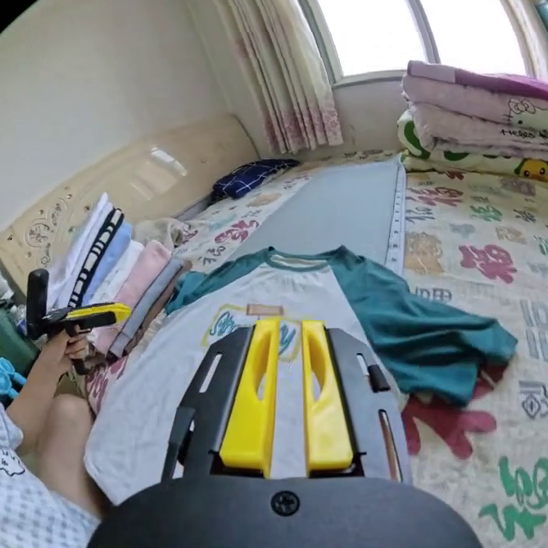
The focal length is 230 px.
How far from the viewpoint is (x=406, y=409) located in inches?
8.54

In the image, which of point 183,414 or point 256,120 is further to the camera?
point 256,120

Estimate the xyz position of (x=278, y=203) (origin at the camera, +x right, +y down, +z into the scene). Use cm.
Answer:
(1.5, -30.3, 98.5)

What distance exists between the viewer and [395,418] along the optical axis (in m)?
0.057

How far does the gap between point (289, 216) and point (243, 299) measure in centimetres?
41.0

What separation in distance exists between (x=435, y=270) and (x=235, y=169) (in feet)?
5.416

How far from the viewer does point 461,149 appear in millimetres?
665

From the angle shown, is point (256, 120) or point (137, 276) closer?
point (137, 276)

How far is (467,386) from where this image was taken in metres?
0.187

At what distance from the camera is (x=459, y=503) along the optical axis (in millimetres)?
103

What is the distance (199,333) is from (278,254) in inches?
10.48

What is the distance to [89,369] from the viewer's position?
50.3 centimetres

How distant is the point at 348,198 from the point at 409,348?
2.042 feet

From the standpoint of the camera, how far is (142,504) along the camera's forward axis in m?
0.031

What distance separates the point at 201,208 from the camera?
151.6 cm

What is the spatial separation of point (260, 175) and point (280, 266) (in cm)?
116.6

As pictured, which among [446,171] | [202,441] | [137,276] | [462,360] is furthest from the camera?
[446,171]

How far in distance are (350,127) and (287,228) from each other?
3.970 ft

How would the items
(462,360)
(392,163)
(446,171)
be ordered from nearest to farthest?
(462,360) → (446,171) → (392,163)

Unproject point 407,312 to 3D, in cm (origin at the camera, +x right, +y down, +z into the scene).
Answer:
(20.2, 5.1, 31.1)

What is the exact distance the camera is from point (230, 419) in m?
0.062

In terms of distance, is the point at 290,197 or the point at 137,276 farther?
the point at 290,197

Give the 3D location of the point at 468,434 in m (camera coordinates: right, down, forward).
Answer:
(0.223, 0.166, 0.157)
